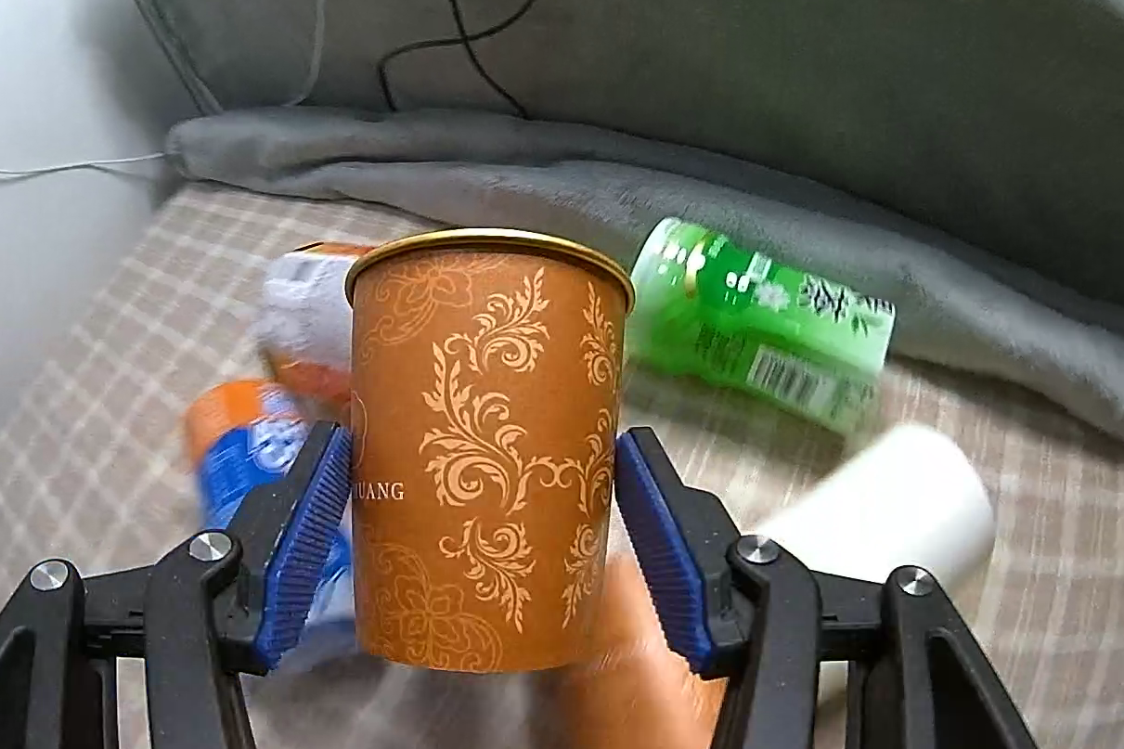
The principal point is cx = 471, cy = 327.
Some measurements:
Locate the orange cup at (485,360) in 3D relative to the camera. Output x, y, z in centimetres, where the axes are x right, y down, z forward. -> (0.2, 1.2, 10.3)
